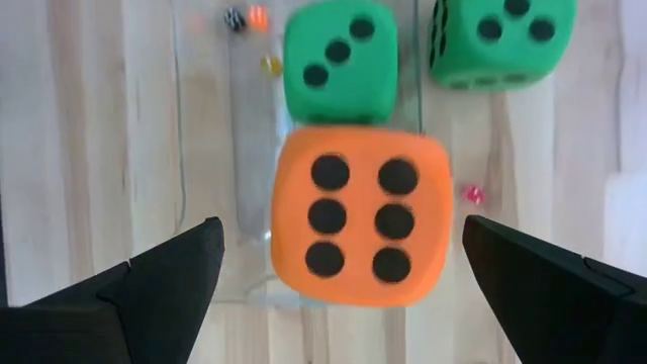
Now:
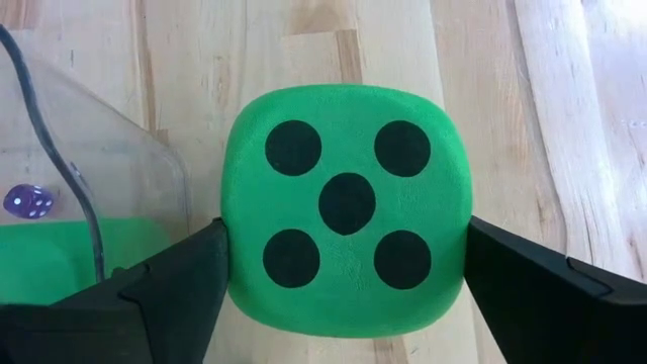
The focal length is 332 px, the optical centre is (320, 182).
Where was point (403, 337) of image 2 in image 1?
[509, 118]
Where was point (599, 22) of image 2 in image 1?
out of view
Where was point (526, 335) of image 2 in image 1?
on the gripper
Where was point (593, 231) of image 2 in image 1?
[643, 63]
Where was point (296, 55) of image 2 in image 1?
out of view
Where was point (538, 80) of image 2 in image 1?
out of view
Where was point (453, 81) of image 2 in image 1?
out of view
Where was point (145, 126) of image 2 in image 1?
out of view
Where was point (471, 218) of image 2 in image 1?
on the gripper
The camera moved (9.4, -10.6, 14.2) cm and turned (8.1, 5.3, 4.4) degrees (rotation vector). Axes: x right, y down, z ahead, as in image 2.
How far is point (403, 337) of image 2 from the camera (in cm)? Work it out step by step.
Match in image 1: (509, 118)
Lens distortion: small
Without the rotation = (509, 118) rotated by (-8.1, -5.3, -4.4) degrees = (464, 155)
Parallax in y = 155 - 337 = -182 px
Pixels from centre = 155 - 182 = -27 px
Depth = (focal length * move down - pixels from centre * move ahead) / parallax = (332 * (-10.6) - (-27) * 14.2) / (-182) = (-3519.2 - (-383.4)) / (-182) = -3135.8 / (-182) = 17.2 cm
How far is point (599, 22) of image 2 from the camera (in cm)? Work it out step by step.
Match in image 1: out of view, so can't triangulate
Depth: about 18.8 cm
